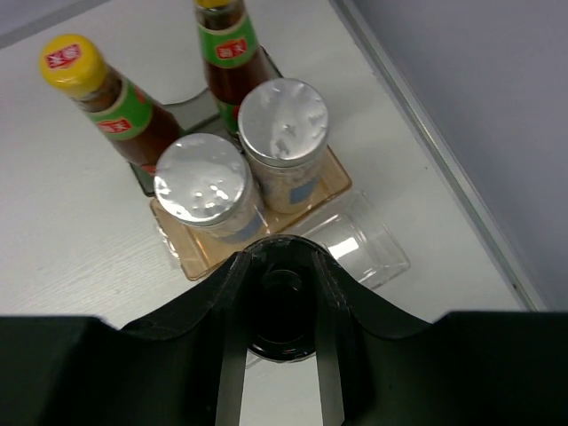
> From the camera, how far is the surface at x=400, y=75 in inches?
About 16.1 in.
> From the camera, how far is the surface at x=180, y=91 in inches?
About 15.3 in.
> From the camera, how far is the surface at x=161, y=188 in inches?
About 8.2 in.
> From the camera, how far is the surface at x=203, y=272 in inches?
About 11.5 in.
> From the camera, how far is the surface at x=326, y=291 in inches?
About 3.8 in.
